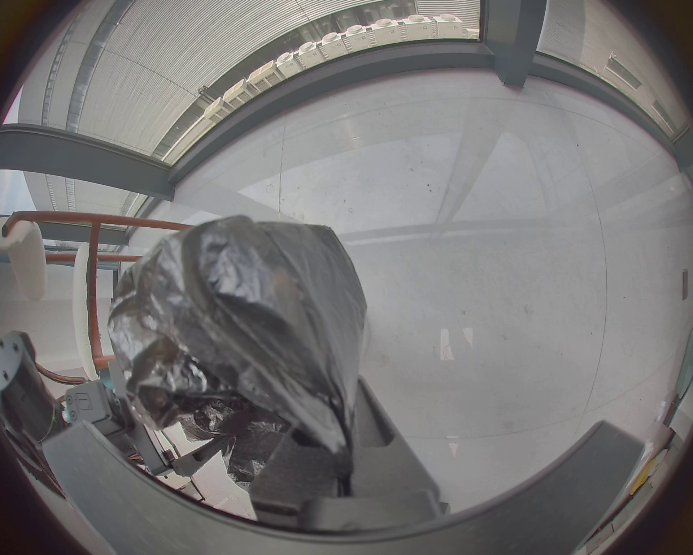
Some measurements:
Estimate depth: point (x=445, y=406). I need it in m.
0.316 m
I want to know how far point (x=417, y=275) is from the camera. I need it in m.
0.343 m
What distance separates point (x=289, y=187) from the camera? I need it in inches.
17.5 in
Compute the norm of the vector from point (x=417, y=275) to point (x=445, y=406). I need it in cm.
28.4 cm
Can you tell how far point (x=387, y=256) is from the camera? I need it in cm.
36.3 cm
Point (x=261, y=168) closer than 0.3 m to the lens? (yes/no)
no
